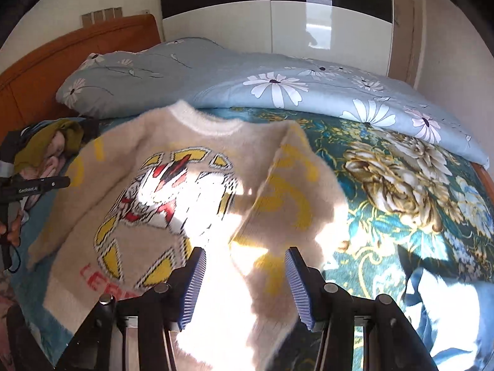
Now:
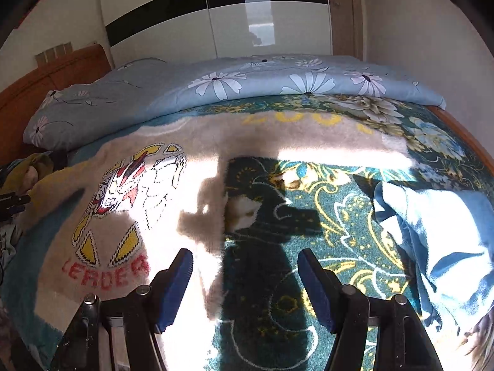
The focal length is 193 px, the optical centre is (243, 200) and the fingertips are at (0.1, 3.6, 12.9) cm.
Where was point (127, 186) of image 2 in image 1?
[163, 195]
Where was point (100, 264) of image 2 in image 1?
[125, 282]
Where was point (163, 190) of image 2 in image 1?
[207, 218]
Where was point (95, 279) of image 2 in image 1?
[118, 296]
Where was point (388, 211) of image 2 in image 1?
[416, 295]
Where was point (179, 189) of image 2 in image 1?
[225, 224]
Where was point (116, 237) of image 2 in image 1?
[145, 258]
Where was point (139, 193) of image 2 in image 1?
[178, 211]
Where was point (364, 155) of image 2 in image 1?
[411, 220]
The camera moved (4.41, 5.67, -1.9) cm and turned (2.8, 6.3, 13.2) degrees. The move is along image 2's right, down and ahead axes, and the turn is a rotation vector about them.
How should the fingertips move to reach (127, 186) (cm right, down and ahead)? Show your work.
Same point in image 1: (163, 195)
Lens distortion: too large to triangulate
Estimated depth: about 26.4 cm
Right of the camera: about -18.4 cm
Down from the camera: about -2.1 cm
Offset = (right, down, depth) - fingertips = (-18.4, -2.1, 26.4) - (0.1, 3.6, 12.9) = (-18.5, -5.7, 13.5) cm
Between the fingers? no
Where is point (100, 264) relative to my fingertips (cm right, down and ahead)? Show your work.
Same point in image 1: (125, 282)
Lens distortion: too large to triangulate
Estimated depth: about 17.3 cm
Right of the camera: about -17.0 cm
Down from the camera: about 7.6 cm
Offset = (right, down, depth) - fingertips = (-17.0, 7.6, 17.3) - (0.1, 3.6, 12.9) = (-17.1, 4.0, 4.4) cm
Between the fingers? no
